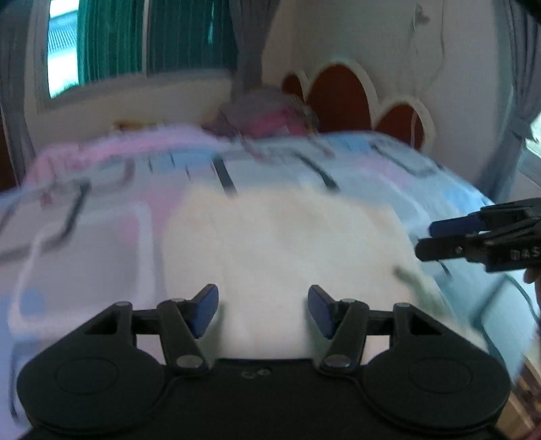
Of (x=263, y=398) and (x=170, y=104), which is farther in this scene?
(x=170, y=104)

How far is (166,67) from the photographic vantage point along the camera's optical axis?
1446 millimetres

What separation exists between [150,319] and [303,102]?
184.0 centimetres

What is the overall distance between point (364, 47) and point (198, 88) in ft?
3.940

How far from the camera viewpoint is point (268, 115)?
1.385m

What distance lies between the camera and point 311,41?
1.450 meters

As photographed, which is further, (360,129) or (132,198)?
(360,129)

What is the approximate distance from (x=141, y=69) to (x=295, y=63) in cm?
118.6

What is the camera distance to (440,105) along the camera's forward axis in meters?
0.856

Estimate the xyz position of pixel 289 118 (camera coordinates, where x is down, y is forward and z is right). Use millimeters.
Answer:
(-654, 1387, 129)

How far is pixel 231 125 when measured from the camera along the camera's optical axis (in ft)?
4.962

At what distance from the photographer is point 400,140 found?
1.076 meters

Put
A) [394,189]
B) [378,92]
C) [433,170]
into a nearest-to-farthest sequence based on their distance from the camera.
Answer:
1. [394,189]
2. [433,170]
3. [378,92]

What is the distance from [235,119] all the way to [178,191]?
1.219 m

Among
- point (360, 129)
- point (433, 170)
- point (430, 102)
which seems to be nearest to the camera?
point (433, 170)

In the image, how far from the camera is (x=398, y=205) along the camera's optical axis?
1.577 feet

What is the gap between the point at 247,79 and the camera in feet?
5.464

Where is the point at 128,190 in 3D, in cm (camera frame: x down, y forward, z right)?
(-8.0, 45.2, -28.2)

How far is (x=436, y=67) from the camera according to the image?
79.3 cm

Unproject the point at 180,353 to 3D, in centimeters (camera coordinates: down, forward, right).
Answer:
(3.5, 6.2, -2.5)

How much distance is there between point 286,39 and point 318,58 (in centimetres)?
40.9

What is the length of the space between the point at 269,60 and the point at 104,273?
1982 mm

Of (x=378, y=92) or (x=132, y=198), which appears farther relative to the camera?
(x=378, y=92)
